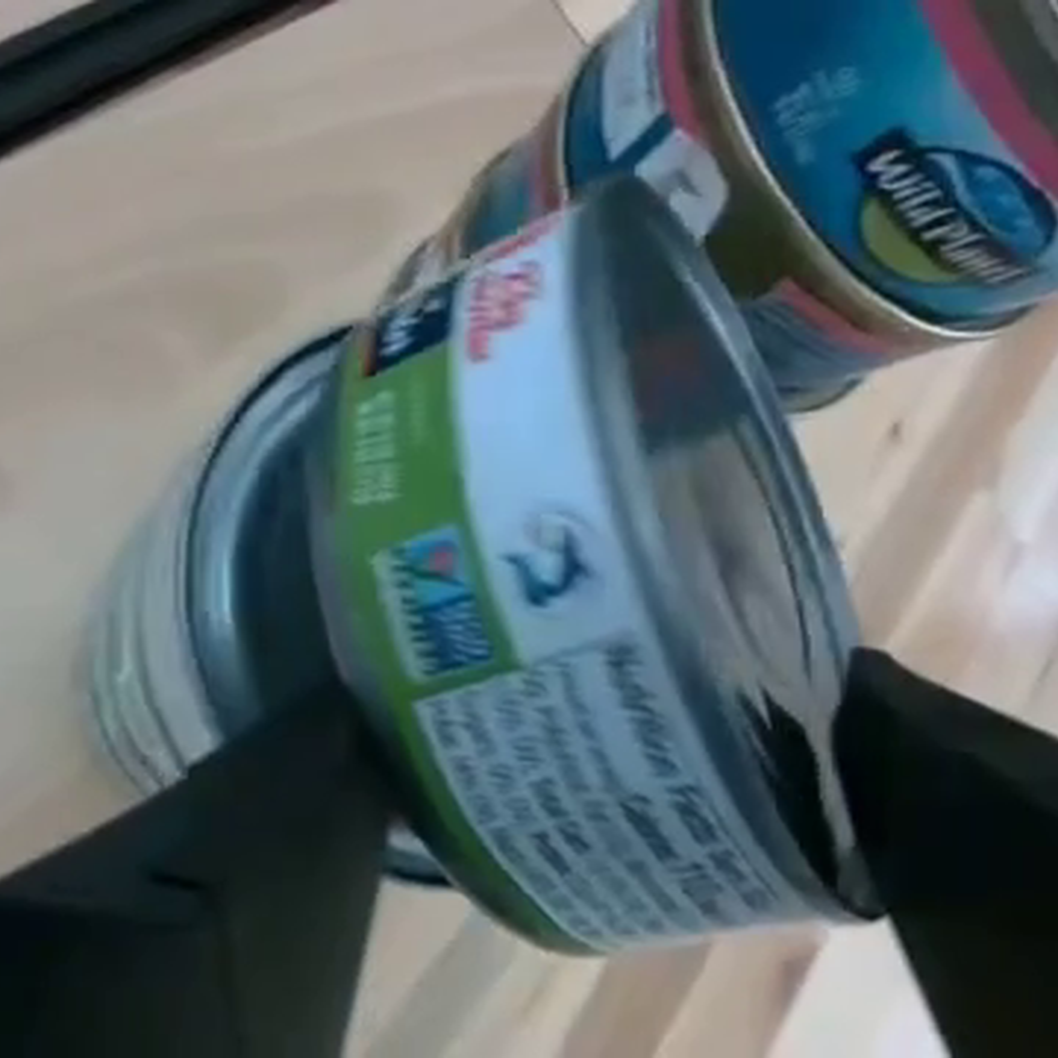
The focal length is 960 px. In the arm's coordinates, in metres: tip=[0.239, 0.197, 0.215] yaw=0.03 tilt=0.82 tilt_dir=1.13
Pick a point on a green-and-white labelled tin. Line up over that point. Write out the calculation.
Green-and-white labelled tin: pixel (577, 677)
Spot straight below the gripper: (613, 705)
Offset right in the image: about -0.019 m
Offset up in the image: about -0.003 m
Image right, in the arm's axes = (cos(yaw), sin(yaw)) = (cos(0.03), sin(0.03)) = (1.000, 0.030)
Image up, in the arm's axes = (-sin(yaw), cos(yaw)) = (-0.030, 1.000)
Move = offset right * image right + offset up * image up = -0.019 * (1.000, 0.030) + (-0.003) * (-0.030, 1.000) = (-0.019, -0.004) m
New position = tip + move = (0.239, 0.197) + (-0.019, -0.004) = (0.220, 0.193) m
Length of the move = sqrt((-0.019)^2 + (-0.004)^2) = 0.019 m
Lined up before the move (within 0.02 m)? 0.019 < 0.02, so yes
